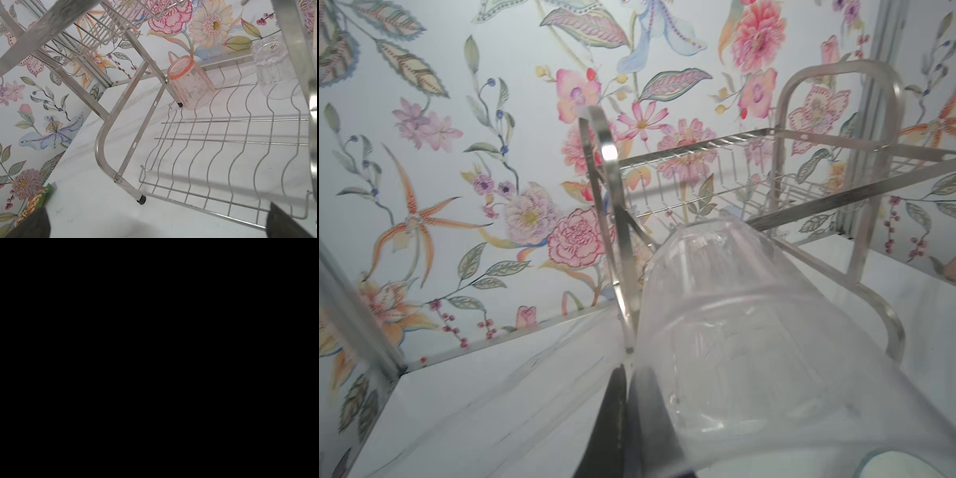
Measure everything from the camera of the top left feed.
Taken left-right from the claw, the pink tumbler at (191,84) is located 6.9 centimeters right.
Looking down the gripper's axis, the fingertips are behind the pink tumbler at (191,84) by 30.2 centimeters.
